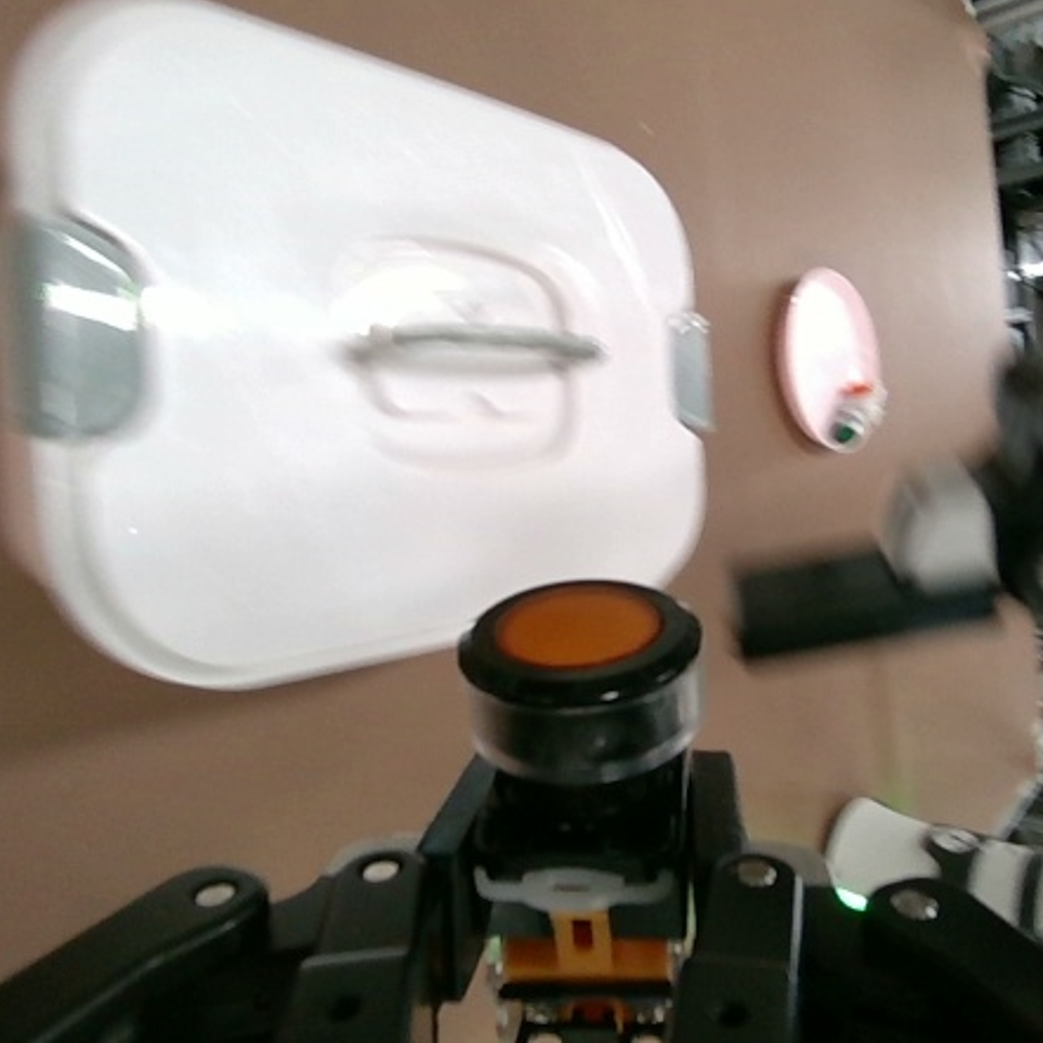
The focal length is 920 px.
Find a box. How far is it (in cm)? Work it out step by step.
Pixel: (343, 383)
Endpoints: (333, 46), (362, 663)
Apparent size = √((362 − 333)² + (663 − 46)²) = 618 px
True size ≈ 23.5 cm
Depth = focal length × true size ÷ apparent size = 920 × 23.5 ÷ 618 = 35.0 cm
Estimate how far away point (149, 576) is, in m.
0.286
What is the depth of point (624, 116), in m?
0.712
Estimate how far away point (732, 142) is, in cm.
82.4
